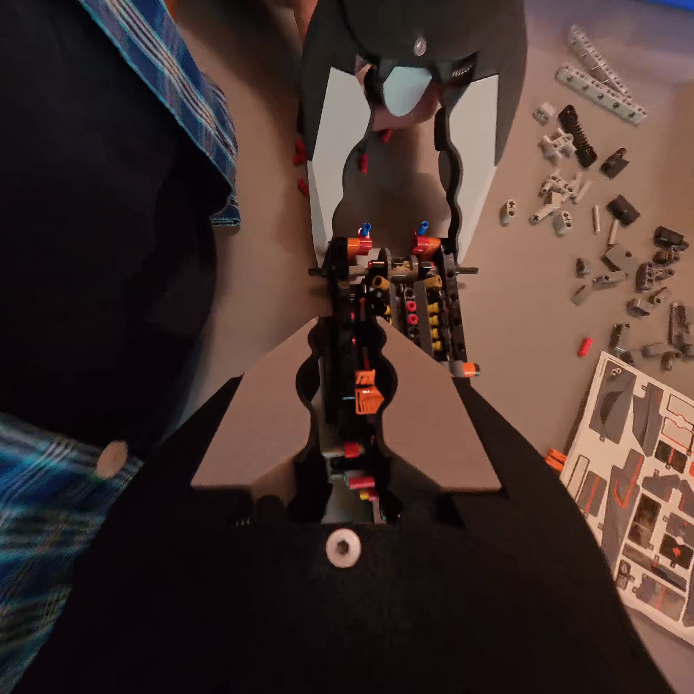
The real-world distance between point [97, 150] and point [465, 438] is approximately 151 mm.
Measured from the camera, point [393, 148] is 233 mm away.
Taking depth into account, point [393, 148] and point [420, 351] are 205 mm apart.
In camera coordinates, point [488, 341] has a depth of 214 mm.
